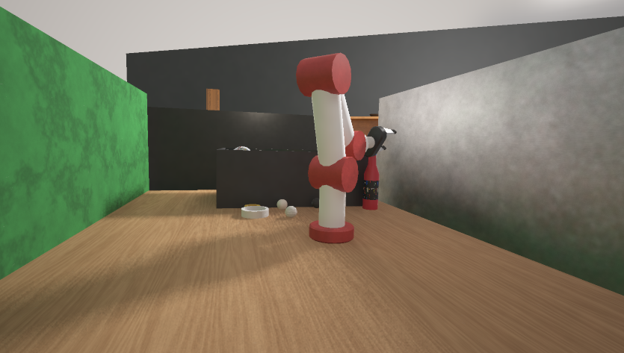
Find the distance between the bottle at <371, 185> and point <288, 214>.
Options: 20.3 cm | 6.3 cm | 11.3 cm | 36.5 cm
36.5 cm

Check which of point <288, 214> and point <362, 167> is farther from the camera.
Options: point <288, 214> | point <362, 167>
point <362, 167>

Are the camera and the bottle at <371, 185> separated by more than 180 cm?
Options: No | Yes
No

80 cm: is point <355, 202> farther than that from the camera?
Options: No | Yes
Yes

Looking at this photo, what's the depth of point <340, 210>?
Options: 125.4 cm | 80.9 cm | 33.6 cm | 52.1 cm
80.9 cm

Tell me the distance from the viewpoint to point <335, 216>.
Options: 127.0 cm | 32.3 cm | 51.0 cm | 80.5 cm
80.5 cm

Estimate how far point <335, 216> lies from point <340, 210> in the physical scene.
2.1 cm

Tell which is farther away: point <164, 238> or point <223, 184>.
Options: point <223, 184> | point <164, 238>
point <223, 184>

